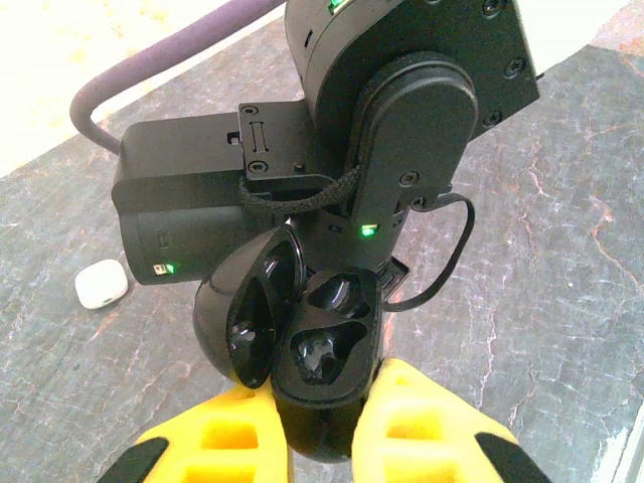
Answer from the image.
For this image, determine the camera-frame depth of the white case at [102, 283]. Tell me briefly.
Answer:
Depth: 37.8cm.
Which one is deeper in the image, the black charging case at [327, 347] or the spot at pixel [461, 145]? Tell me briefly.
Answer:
The spot at pixel [461, 145].
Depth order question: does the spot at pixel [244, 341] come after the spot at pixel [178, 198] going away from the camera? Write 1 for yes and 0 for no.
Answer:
0
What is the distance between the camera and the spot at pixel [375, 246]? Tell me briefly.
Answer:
It's roughly 17.5cm from the lens.
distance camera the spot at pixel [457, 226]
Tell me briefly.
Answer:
It's 40.2cm away.
